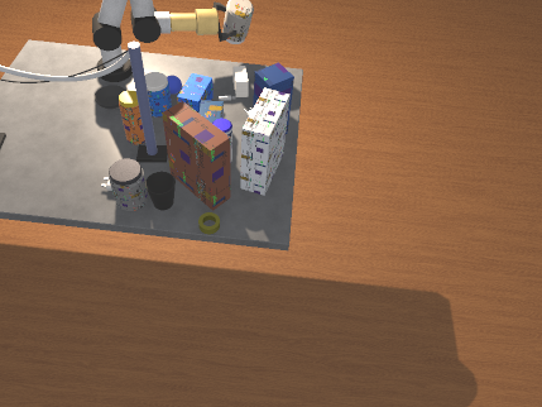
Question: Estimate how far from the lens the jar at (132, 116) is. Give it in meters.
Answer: Around 1.28 metres

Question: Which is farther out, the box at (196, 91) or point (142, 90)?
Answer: The box at (196, 91)

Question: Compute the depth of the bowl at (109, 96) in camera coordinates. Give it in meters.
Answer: Around 1.47 metres

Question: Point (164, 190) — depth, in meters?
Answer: Around 1.25 metres

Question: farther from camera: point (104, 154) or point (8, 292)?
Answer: Point (8, 292)

